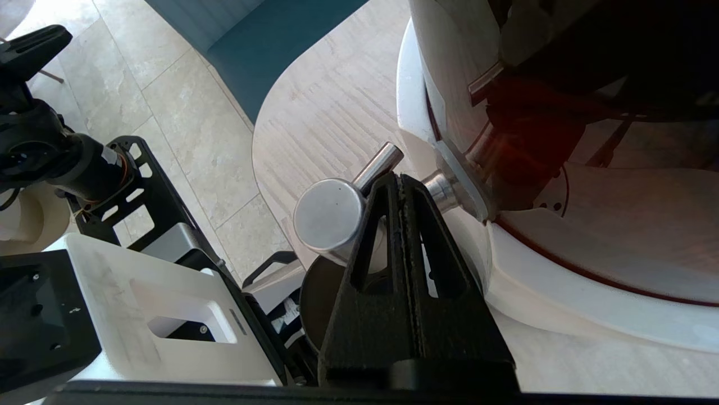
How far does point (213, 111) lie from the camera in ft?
5.356

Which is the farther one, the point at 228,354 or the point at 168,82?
the point at 168,82

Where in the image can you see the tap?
(329, 212)

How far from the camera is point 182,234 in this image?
53.3 centimetres

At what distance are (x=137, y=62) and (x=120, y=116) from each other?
1.054 ft

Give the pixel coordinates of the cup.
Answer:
[317, 298]

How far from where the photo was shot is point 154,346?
28.5 cm

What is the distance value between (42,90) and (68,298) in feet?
8.665

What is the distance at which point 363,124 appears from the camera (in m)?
0.434

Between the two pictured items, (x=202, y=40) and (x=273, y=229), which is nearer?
(x=202, y=40)

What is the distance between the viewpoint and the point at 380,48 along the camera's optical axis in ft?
1.519

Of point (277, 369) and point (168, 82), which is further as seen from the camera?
point (168, 82)

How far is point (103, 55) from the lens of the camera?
6.723ft

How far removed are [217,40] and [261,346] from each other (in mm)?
942

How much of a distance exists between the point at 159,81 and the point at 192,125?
39.8 centimetres

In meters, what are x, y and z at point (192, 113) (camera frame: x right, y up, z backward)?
(-0.781, 0.419, -1.675)

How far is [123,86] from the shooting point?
1.906 m

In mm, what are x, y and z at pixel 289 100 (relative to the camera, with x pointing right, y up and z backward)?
(-96, 138, -485)

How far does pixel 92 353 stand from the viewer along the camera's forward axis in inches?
9.28
